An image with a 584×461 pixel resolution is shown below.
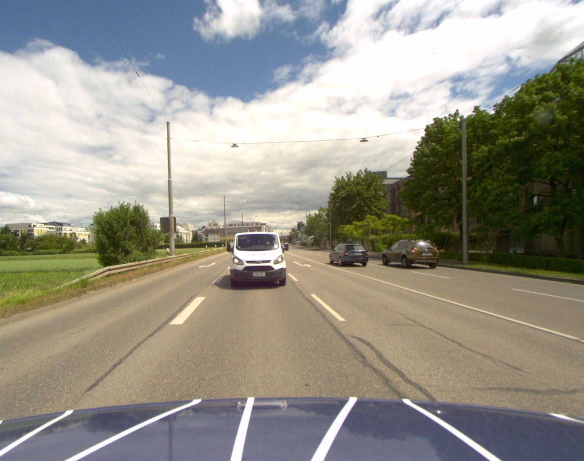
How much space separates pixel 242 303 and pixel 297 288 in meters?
2.94

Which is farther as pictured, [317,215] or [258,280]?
[317,215]

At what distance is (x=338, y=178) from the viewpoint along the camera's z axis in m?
59.8

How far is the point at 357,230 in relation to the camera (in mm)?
51180

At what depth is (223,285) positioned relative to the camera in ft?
38.3

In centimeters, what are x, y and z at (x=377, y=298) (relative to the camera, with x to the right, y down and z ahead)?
(235, 196, 897)

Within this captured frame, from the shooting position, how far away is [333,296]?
9338mm

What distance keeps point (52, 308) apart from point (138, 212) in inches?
327

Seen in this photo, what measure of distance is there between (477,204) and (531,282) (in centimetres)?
928

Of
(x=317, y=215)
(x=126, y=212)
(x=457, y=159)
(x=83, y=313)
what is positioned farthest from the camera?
(x=317, y=215)

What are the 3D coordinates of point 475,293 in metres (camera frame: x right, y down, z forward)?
(5.57, 1.98, 10.14)

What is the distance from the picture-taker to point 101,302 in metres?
8.13

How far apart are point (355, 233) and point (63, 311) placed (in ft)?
146

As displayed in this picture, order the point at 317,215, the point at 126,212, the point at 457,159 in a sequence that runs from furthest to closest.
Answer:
the point at 317,215, the point at 457,159, the point at 126,212

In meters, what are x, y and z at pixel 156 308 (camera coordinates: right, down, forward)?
(-3.60, 2.05, 7.48)

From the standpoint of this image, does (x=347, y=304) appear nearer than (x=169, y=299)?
Yes

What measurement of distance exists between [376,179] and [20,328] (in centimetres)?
5692

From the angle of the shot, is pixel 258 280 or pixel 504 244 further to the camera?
pixel 504 244

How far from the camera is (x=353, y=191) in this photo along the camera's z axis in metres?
55.7

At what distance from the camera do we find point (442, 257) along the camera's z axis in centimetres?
1678

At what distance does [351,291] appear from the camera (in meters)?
10.1

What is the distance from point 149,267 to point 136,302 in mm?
7972

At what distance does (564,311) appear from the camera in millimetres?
7645
